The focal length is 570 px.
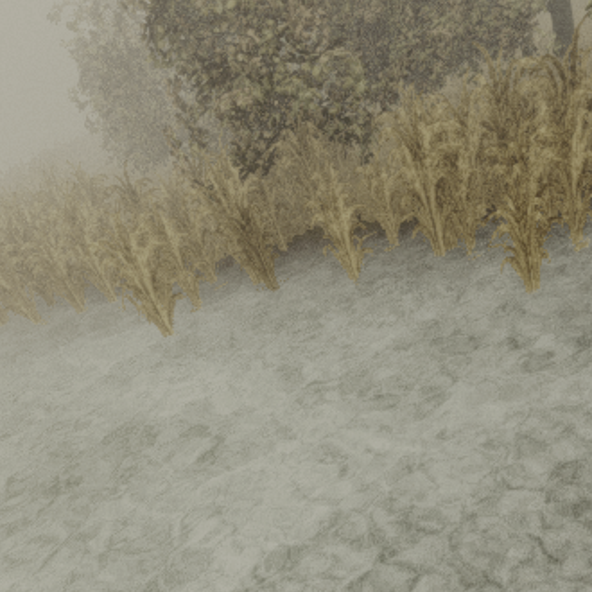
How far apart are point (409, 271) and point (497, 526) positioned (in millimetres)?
4488

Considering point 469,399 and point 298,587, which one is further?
point 469,399

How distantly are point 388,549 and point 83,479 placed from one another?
373 cm

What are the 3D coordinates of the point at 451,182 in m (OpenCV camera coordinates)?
(1.90, -1.32, 7.23)

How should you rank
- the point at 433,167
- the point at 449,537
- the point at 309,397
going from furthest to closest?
the point at 433,167, the point at 309,397, the point at 449,537

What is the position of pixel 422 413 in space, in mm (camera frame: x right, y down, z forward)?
(1165, 1098, 5116)

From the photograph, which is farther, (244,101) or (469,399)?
(244,101)

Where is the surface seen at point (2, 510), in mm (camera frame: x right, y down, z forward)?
(-3223, 2383, 6127)

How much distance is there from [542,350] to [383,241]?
4.09 meters

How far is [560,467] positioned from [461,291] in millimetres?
3116

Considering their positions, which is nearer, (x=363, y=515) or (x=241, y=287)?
(x=363, y=515)

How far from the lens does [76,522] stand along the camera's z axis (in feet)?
18.0

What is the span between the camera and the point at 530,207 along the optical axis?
5898 millimetres

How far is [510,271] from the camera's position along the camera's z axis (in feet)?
22.5

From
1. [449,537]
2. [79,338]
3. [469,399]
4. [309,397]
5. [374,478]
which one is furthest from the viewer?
[79,338]

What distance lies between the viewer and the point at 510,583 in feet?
10.9

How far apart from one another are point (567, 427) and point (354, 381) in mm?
2232

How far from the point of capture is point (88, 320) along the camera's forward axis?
10.8m

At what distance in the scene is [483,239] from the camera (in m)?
7.87

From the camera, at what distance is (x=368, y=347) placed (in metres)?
6.48

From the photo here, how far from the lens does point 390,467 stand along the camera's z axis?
4640 mm

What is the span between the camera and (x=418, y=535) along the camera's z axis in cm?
390

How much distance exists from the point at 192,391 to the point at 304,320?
1746mm
